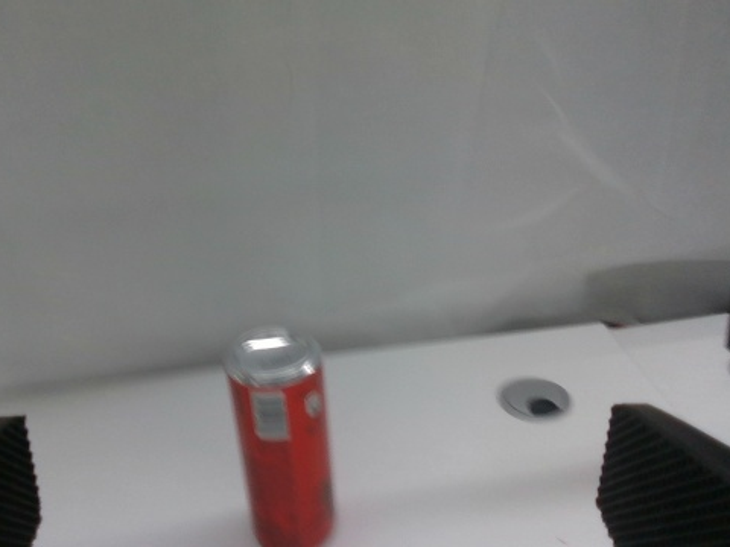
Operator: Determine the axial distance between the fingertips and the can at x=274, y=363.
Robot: Approx. 23.3 cm.
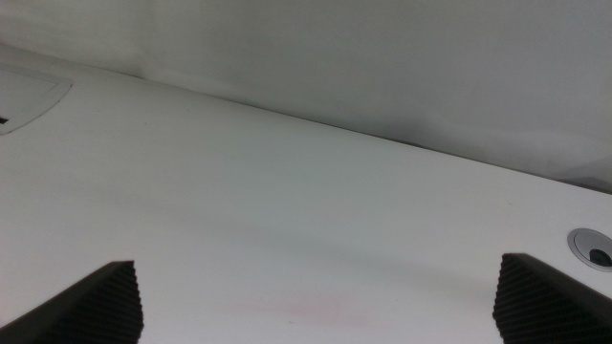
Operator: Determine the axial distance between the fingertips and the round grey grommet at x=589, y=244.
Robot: Approx. 29.9 cm.
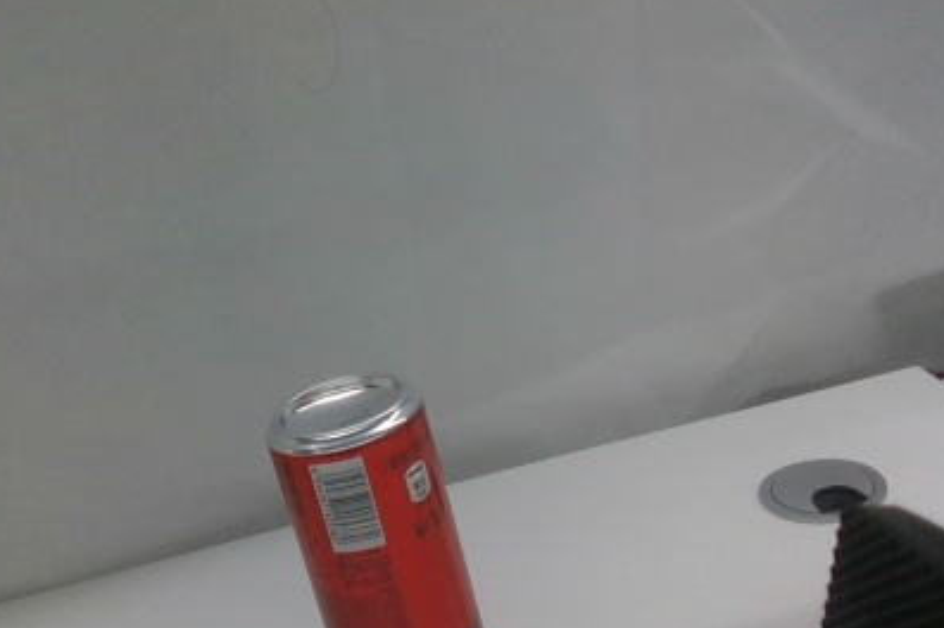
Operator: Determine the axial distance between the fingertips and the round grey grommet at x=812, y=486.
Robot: Approx. 34.7 cm.
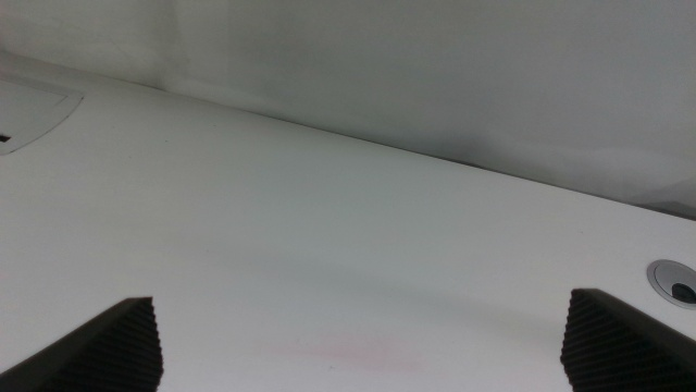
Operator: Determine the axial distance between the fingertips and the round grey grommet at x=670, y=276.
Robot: Approx. 29.9 cm.
